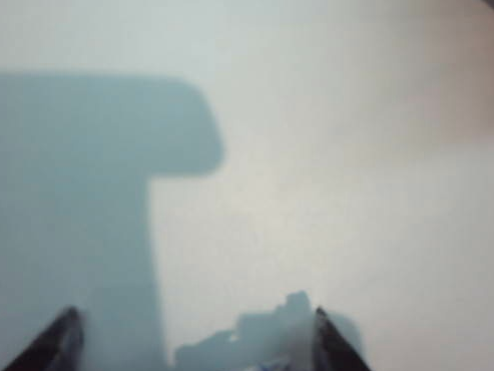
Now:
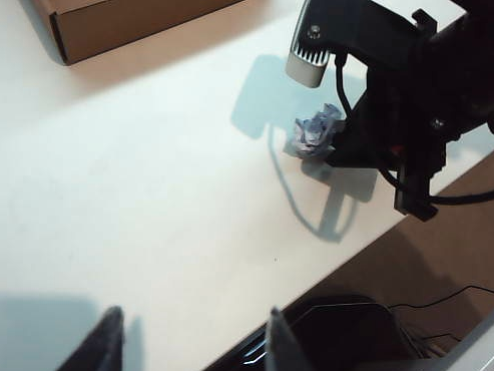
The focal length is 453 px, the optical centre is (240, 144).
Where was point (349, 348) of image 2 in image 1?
out of view
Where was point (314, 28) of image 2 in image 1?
moved
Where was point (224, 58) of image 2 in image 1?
out of view
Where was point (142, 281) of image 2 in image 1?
out of view
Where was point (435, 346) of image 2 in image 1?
out of view
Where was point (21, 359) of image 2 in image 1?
out of view
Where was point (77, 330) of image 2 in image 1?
out of view
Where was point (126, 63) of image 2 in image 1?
out of view
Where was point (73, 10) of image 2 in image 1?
out of view
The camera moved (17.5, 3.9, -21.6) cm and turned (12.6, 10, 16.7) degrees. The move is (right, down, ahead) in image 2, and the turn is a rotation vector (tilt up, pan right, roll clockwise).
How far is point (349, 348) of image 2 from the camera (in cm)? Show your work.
Match in image 1: out of view, so can't triangulate
Depth ≈ 88.4 cm
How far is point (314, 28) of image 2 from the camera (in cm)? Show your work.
Match in image 1: it moved, so can't triangulate
Depth ≈ 25.9 cm
